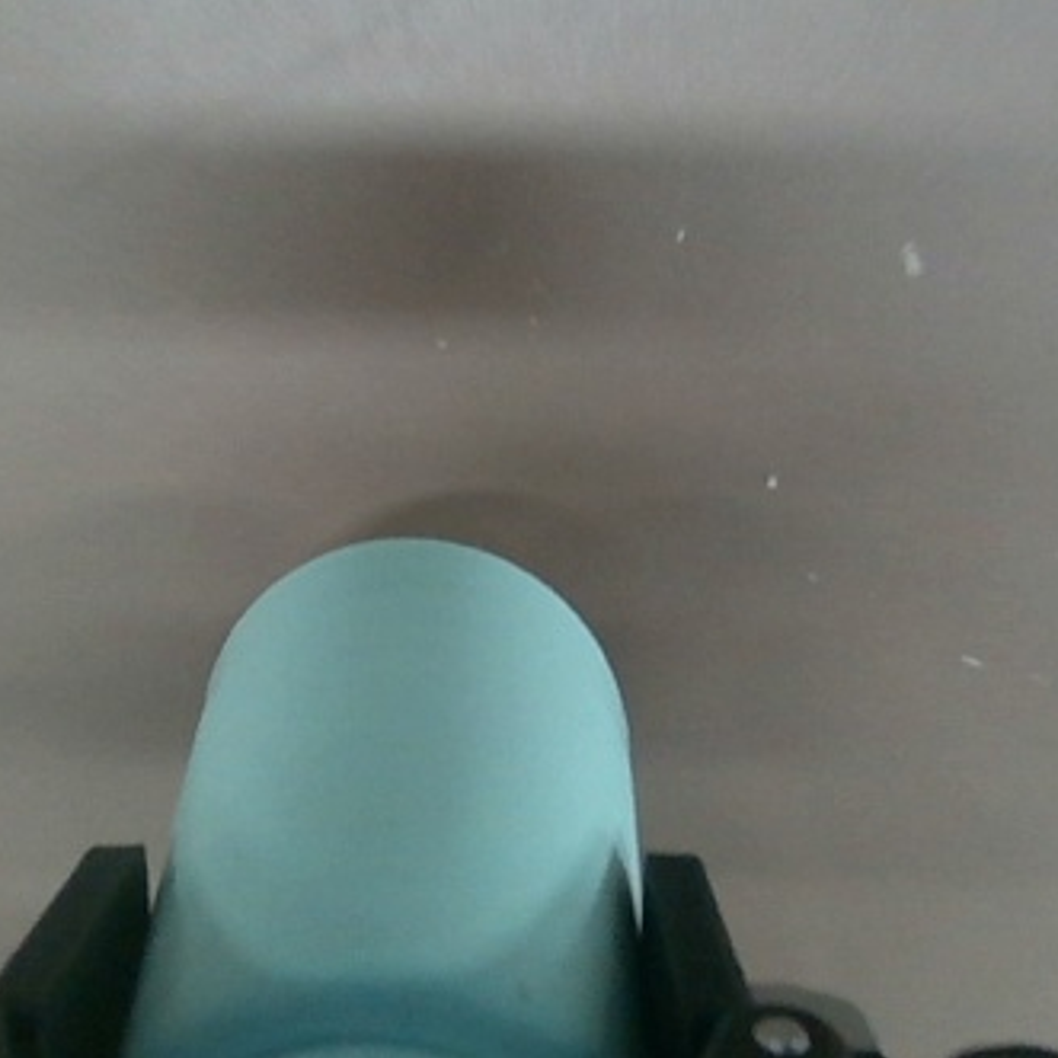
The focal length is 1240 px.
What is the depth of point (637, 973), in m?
0.14
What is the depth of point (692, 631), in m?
0.24
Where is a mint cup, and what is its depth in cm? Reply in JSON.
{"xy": [388, 1018], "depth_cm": 11.4}
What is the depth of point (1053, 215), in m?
0.21
